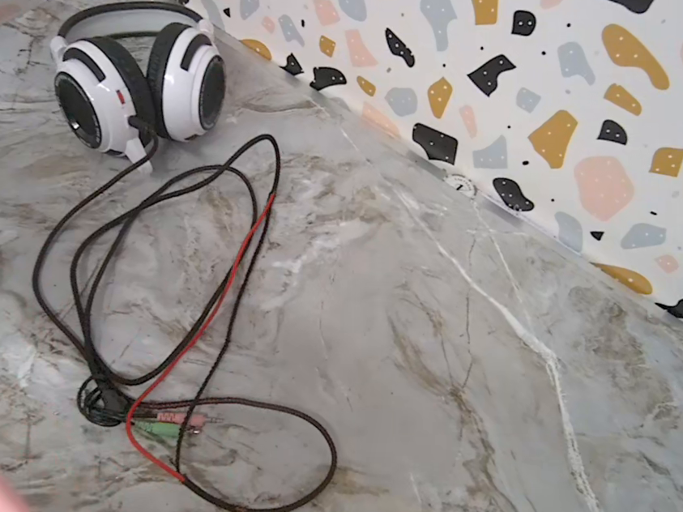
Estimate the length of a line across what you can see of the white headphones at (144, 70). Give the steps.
Real size ≈ 14.9 cm
Edge pixels: (61, 105), (212, 43)
Size in the image = √((212 - 61)² + (105 - 43)²) = 163 px
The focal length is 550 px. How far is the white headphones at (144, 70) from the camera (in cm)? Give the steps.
Depth = focal length · real size / size in the image = 550 · 14.9 / 163 = 50.3 cm
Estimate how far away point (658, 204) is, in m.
0.50
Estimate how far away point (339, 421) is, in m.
0.43
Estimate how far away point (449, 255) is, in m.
0.53
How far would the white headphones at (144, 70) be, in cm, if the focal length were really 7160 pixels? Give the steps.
Depth = focal length · real size / size in the image = 7160 · 14.9 / 163 = 654.5 cm
